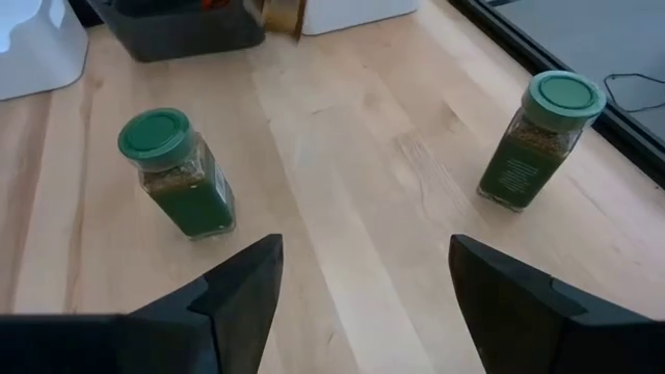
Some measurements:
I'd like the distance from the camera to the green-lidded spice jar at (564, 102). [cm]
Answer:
approx. 20.5 centimetres
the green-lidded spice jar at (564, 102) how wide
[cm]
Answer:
approx. 4.2 centimetres
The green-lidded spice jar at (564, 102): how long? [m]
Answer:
approx. 0.108 metres
